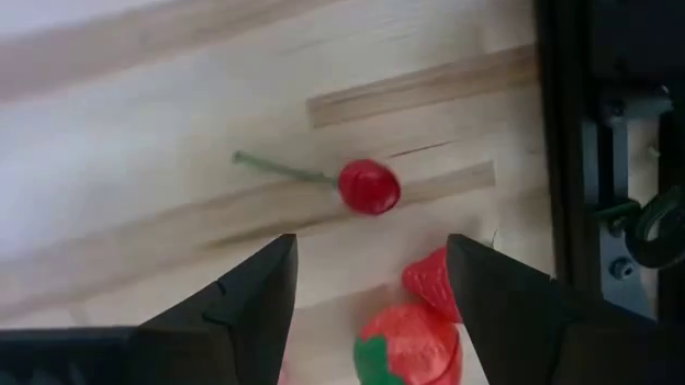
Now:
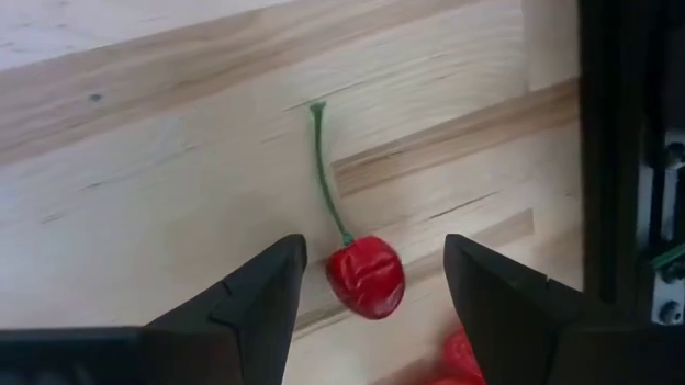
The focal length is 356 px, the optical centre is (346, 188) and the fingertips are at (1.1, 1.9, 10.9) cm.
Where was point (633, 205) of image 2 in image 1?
[579, 163]
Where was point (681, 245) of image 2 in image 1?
[628, 202]
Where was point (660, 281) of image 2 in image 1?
[606, 233]
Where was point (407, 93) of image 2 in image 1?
[371, 48]
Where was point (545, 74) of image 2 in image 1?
[499, 39]
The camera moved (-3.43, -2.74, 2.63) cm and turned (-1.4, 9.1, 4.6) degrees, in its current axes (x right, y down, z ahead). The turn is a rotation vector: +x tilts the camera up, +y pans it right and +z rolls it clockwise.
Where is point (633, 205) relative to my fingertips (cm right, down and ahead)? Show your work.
Same point in image 1: (579, 163)
Lens distortion: small
Corrected for the turn = (579, 163) rotated by (1.4, -9.1, -4.6) degrees = (503, 142)
Parallax in x = 503 - 633 = -130 px
Pixels from centre = 503 - 346 = 157 px
Depth = (focal length * move right - pixels from centre * move ahead) / parallax = (356 * (-3.43) - 157 * 2.63) / (-130) = (-1221.08 - 412.91) / (-130) = -1633.99 / (-130) = 12.6 cm
Right of the camera = (x - centre x) * depth / focal length = (633 - 346) * 12.6 / 356 = 10.2 cm
Down from the camera = (y - centre y) * depth / focal length = (205 - 188) * 12.6 / 356 = 0.6 cm
From the fingertips = (right, down, depth) - fingertips = (10.2, 0.6, 12.6) - (1.1, 1.9, 10.9) = (9.1, -1.3, 1.7) cm
Between the fingers? no
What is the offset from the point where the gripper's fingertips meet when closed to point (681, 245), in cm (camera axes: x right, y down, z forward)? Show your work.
Same point in image 1: (628, 202)
Lens distortion: small
Corrected for the turn = (628, 202) rotated by (1.4, -9.1, -4.6) degrees = (546, 174)
Parallax in x = 546 - 681 = -135 px
Pixels from centre = 546 - 346 = 200 px
Depth = (focal length * move right - pixels from centre * move ahead) / parallax = (356 * (-3.43) - 200 * 2.63) / (-135) = (-1221.08 - 526) / (-135) = -1747.08 / (-135) = 12.9 cm
Right of the camera ≈ 12.3 cm
Down from the camera ≈ 2.1 cm
From the fingertips = (right, down, depth) - fingertips = (12.3, 2.1, 12.9) - (1.1, 1.9, 10.9) = (11.2, 0.2, 2.0) cm
Between the fingers? no
